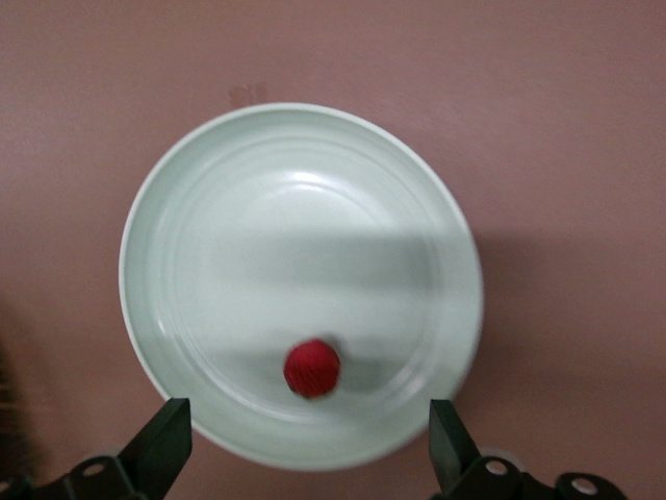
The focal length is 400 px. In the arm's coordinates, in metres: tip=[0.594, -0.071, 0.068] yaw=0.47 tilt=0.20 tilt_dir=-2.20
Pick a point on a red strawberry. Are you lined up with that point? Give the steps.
Red strawberry: pixel (313, 361)
Where the gripper would land: (339, 341)
Error right in the picture: about -0.013 m
Error up in the picture: about -0.007 m
Picture right, in the arm's axes = (cos(yaw), sin(yaw)) = (cos(0.47), sin(0.47)) = (0.892, 0.453)
Picture up, in the arm's axes = (-sin(yaw), cos(yaw)) = (-0.453, 0.892)
Move = error right * picture right + error up * picture up = -0.013 * (0.892, 0.453) + (-0.007) * (-0.453, 0.892) = (-0.008, -0.012) m
New position = tip + move = (0.594, -0.071) + (-0.008, -0.012) = (0.586, -0.083) m
Length of the move = sqrt((-0.008)^2 + (-0.012)^2) = 0.014 m
Lined up (within 0.02 m)? 0.014 < 0.02, so yes
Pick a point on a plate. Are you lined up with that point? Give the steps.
Plate: pixel (289, 224)
Where the gripper would land: (339, 341)
Error right in the picture: about -0.028 m
Error up in the picture: about 0.067 m
Picture right, in the arm's axes = (cos(yaw), sin(yaw)) = (cos(0.47), sin(0.47)) = (0.892, 0.453)
Picture up, in the arm's axes = (-sin(yaw), cos(yaw)) = (-0.453, 0.892)
Move = error right * picture right + error up * picture up = -0.028 * (0.892, 0.453) + 0.067 * (-0.453, 0.892) = (-0.055, 0.047) m
New position = tip + move = (0.594, -0.071) + (-0.055, 0.047) = (0.539, -0.024) m
Length of the move = sqrt((-0.055)^2 + 0.047^2) = 0.072 m
Lined up (within 0.02 m)? 0.072 >= 0.02, so no
